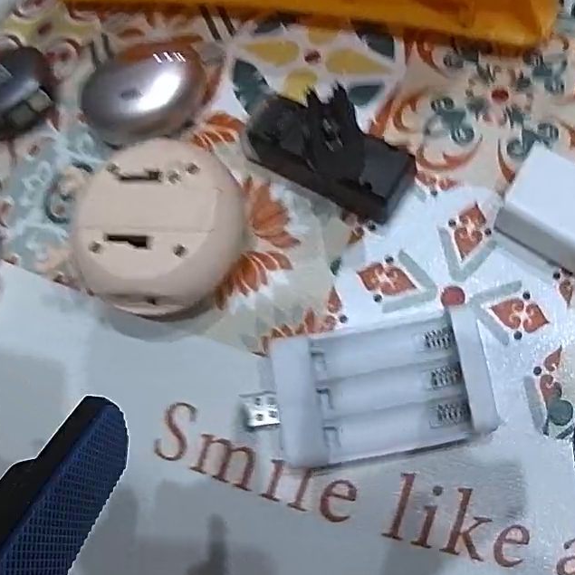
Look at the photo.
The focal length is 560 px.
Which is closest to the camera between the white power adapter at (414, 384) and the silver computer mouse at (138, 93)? the white power adapter
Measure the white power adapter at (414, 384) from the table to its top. about 0.016 m
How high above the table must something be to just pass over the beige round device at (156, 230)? about 0.037 m
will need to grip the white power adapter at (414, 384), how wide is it about 0.047 m
